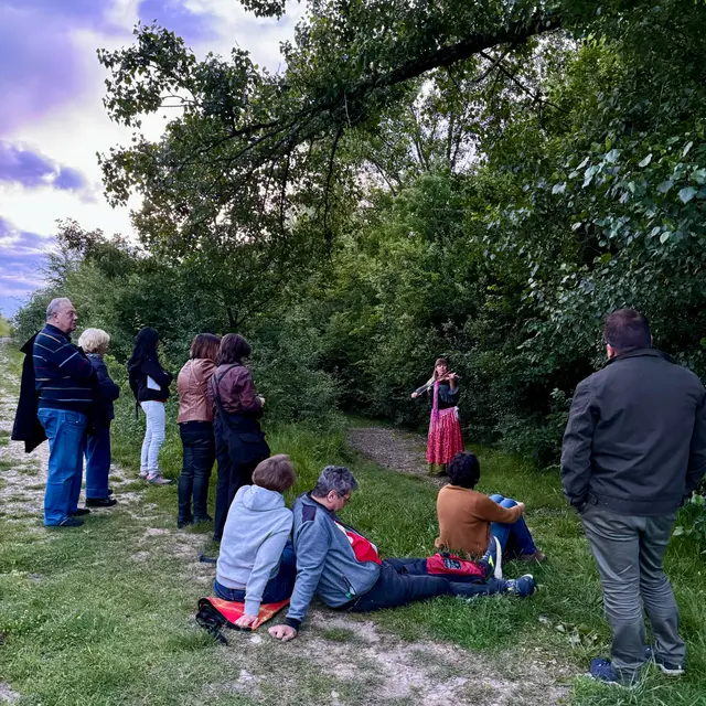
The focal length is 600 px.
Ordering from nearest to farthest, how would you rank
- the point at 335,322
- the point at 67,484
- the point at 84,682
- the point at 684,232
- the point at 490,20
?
the point at 84,682 → the point at 684,232 → the point at 67,484 → the point at 490,20 → the point at 335,322

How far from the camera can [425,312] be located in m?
14.2

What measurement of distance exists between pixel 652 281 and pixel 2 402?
13.6 meters

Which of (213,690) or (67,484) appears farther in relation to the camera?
(67,484)

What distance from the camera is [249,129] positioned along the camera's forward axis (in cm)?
775

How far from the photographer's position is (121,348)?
1405cm

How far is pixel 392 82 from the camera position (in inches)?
282

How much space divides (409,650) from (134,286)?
1230cm

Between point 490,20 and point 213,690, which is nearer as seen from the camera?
point 213,690

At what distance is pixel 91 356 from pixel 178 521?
1.95 metres

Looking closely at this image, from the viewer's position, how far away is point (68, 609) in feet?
12.1

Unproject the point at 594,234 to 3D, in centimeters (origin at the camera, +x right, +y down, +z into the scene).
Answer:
(260, -128, 645)

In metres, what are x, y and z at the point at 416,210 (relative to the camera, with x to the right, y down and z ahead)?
(1.67, -3.77, 15.77)

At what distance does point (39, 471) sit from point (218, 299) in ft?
17.3

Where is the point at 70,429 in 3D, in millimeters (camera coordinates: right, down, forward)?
(-2592, 702, 5477)

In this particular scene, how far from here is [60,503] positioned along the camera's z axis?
5508 millimetres

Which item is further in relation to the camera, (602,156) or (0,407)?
(0,407)

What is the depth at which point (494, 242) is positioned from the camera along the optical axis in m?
6.63

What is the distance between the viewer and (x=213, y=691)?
9.70 ft

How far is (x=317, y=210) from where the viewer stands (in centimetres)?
1050

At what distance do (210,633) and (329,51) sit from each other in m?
6.78

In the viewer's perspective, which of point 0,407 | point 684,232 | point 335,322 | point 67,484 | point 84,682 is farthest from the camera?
point 335,322

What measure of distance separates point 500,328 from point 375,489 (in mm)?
5555
